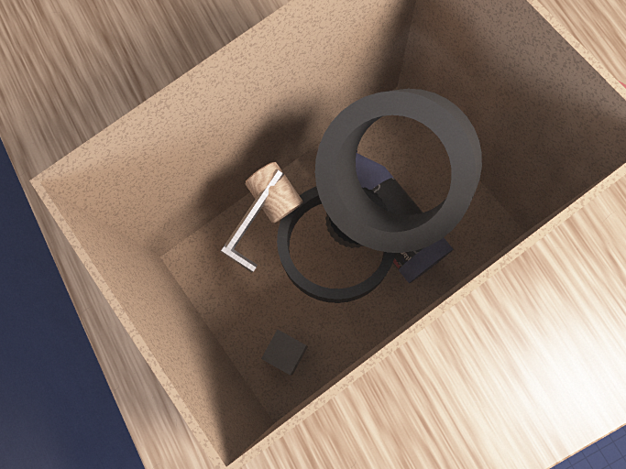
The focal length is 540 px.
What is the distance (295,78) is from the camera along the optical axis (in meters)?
0.402

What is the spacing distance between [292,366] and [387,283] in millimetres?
118

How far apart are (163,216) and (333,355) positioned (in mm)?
195

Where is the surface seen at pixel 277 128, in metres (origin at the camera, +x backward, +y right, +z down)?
(-0.453, -0.030, -0.088)

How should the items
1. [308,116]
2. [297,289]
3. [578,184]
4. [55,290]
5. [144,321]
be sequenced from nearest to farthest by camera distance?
[144,321] < [578,184] < [308,116] < [297,289] < [55,290]

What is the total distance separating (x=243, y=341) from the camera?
1.631ft

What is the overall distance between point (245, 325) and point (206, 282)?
0.056m

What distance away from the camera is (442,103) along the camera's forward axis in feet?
1.126

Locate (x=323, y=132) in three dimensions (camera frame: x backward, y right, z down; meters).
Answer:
(-0.525, 0.010, -0.098)

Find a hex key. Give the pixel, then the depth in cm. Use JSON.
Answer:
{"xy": [245, 224], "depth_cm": 39.1}

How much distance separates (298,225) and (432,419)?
0.215m

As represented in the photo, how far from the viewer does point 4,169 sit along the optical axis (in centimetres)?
95.1

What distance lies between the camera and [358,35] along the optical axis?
16.17 inches

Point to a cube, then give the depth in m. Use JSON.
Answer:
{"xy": [284, 352], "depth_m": 0.465}

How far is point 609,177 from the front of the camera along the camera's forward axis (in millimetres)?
296

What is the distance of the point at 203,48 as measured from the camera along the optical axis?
22.65 inches

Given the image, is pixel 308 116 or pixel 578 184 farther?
pixel 308 116

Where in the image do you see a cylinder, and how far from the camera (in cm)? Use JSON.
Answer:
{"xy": [278, 192], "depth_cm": 39.1}

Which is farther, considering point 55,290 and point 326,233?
point 55,290

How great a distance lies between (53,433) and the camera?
66.5 centimetres
